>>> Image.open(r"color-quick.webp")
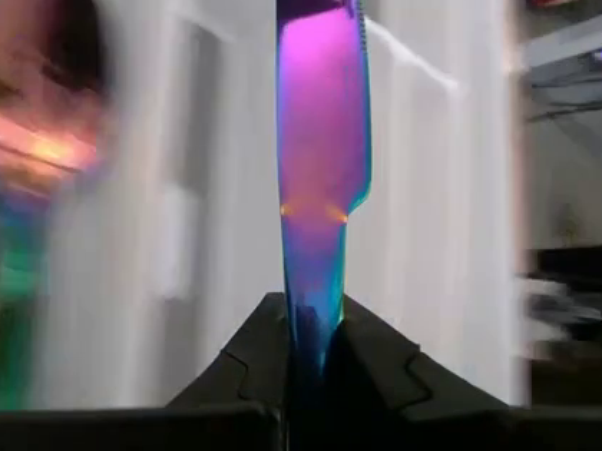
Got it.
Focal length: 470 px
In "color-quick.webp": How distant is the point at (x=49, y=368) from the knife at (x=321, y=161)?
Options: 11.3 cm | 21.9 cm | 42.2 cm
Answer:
11.3 cm
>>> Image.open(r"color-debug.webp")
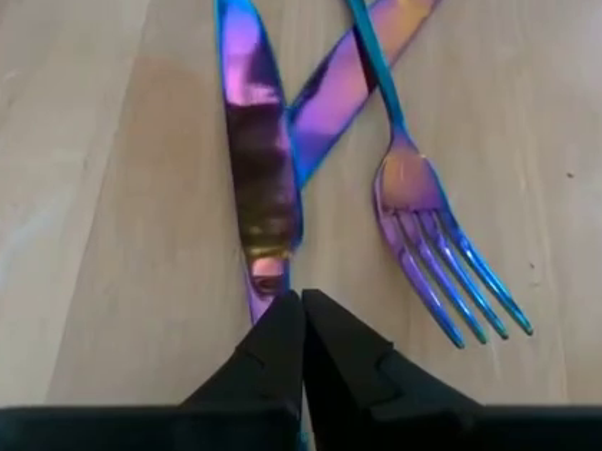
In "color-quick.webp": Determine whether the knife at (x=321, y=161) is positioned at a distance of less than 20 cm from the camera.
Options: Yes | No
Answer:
Yes
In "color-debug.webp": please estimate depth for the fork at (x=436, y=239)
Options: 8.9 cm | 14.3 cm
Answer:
14.3 cm
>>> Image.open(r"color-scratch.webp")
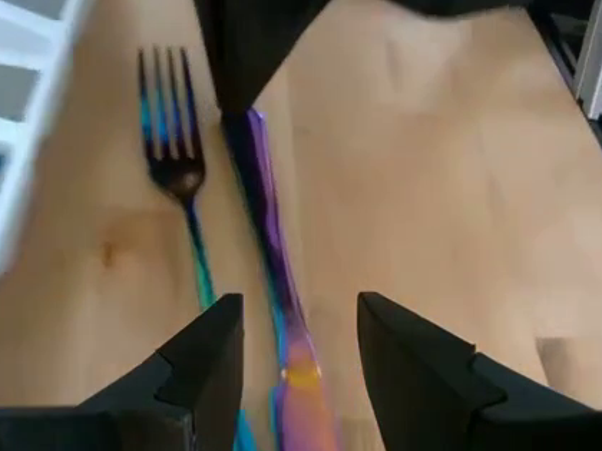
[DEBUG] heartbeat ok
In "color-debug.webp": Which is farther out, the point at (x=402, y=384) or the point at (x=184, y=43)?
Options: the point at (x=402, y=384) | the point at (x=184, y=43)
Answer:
the point at (x=184, y=43)
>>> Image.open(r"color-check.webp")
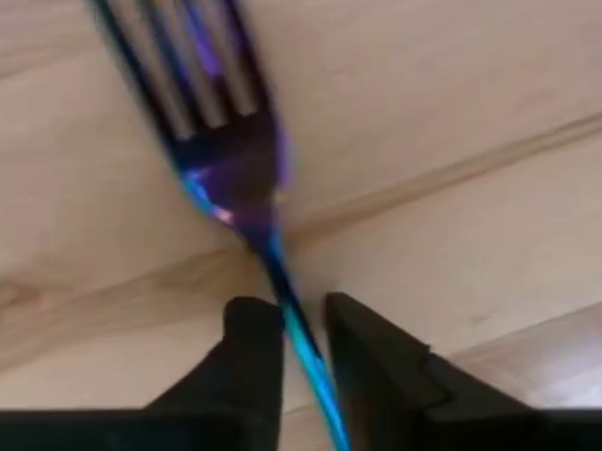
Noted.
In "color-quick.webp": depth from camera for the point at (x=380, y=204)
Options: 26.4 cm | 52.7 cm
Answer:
26.4 cm
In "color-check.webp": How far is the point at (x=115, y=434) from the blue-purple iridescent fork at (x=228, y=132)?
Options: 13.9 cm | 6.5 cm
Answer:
6.5 cm
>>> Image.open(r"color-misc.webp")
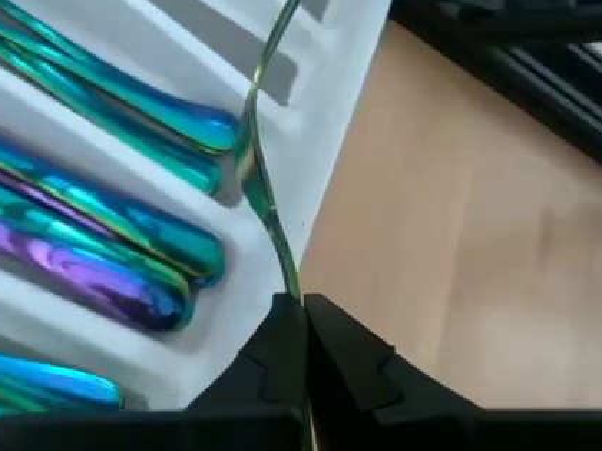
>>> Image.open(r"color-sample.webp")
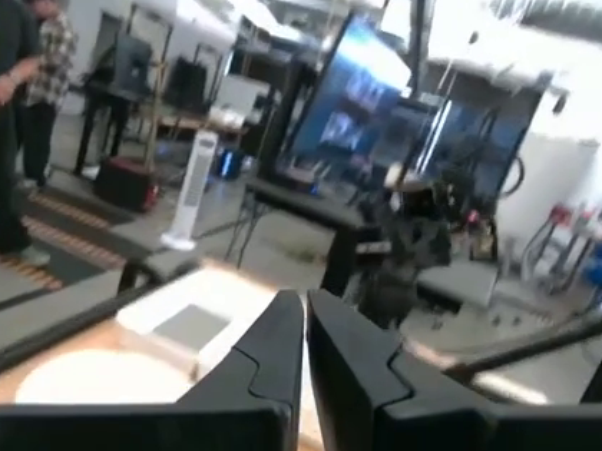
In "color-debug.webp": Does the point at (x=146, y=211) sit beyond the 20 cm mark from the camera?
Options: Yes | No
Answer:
No
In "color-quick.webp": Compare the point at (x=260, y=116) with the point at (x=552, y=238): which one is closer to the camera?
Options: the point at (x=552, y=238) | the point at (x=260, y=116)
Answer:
the point at (x=260, y=116)
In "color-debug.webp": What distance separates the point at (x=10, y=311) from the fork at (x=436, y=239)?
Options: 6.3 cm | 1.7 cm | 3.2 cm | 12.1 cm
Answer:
12.1 cm
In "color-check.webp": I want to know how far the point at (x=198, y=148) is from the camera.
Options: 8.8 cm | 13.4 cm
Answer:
8.8 cm
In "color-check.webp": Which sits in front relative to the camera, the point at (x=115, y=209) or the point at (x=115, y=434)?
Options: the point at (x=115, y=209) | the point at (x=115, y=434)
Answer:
the point at (x=115, y=434)
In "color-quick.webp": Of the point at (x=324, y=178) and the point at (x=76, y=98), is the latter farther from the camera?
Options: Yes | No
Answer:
Yes
